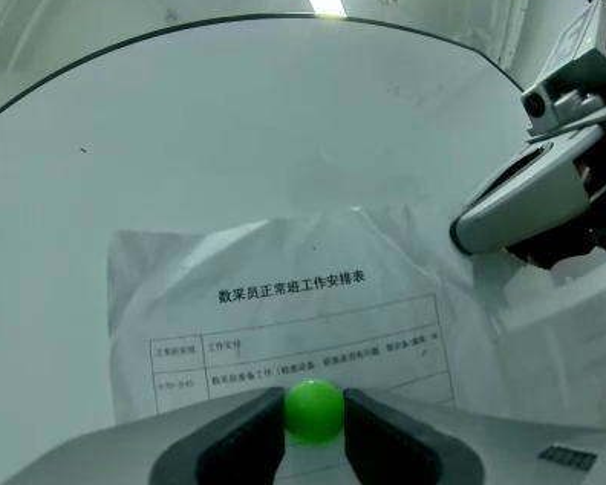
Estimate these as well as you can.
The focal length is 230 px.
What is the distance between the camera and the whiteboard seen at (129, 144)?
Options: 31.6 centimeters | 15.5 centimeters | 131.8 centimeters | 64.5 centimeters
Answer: 15.5 centimeters
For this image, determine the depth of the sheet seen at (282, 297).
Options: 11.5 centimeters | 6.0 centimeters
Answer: 11.5 centimeters
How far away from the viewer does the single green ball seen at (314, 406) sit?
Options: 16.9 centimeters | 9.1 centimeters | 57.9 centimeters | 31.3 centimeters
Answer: 9.1 centimeters
